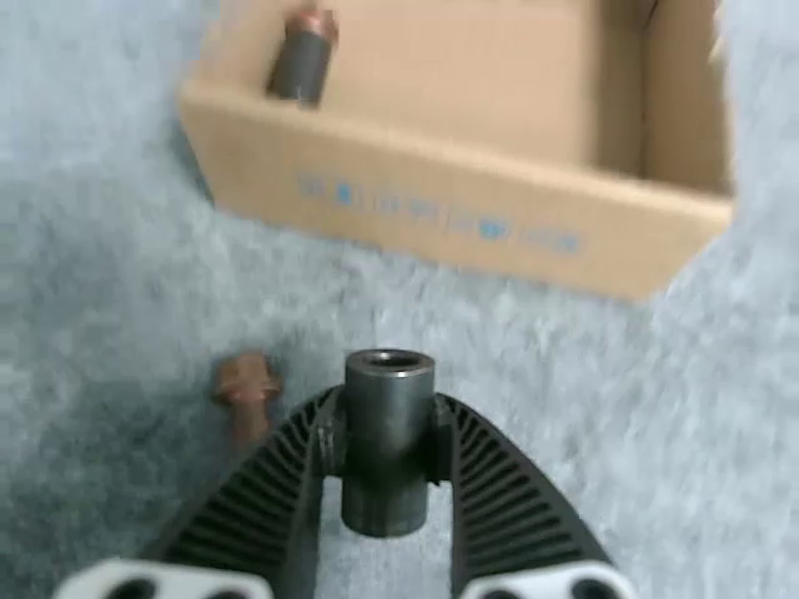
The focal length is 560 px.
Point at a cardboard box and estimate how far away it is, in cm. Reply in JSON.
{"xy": [539, 140], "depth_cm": 21.9}
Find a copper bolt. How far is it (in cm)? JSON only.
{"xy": [247, 386], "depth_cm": 15.7}
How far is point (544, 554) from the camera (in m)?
0.081
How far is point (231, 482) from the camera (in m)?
0.090
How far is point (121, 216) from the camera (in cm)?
18.6
